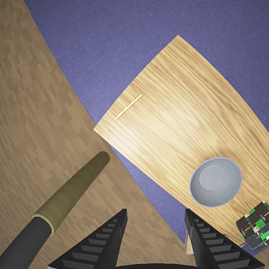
Where does the driver bit at (128, 106) lie vertically with respect to the gripper's line of approach, according to the wrist camera in centimeters? No need to be exact. Write numbers in words. -> up thirteen centimetres
vertical offset, wrist-cam image, gripper line to the box at (259, 226)
Measure in centimeters. No need to be exact. Write numbers in words. -> down fourteen centimetres
how much left or right till im lined up with the driver bit at (128, 106)
Measure in centimeters. No need to be exact. Write numbers in words. -> left six centimetres
From fingertips to the bowl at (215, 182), what's the distance in centimeters? No need to be exact. Write numbers in words. -> twenty-five centimetres
Left or right: which way must the jaws travel to line up with the box at (259, 226)? -> right
